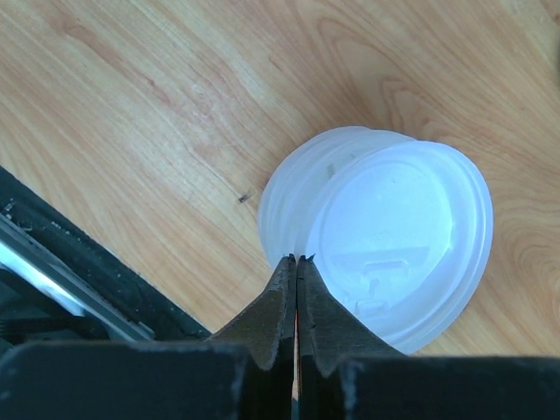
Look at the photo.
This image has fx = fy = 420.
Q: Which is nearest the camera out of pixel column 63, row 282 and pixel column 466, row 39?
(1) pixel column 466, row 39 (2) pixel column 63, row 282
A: (1)
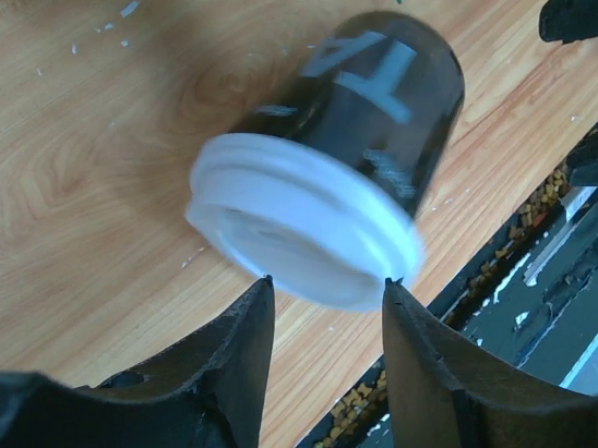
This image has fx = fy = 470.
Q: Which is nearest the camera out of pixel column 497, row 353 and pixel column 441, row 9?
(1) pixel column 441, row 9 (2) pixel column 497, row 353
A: (1)
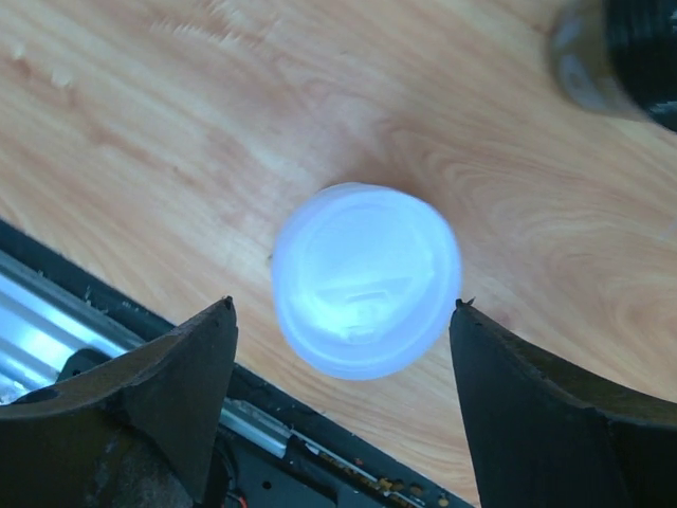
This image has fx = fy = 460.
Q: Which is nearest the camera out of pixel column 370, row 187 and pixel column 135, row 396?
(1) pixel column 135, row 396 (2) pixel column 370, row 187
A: (1)
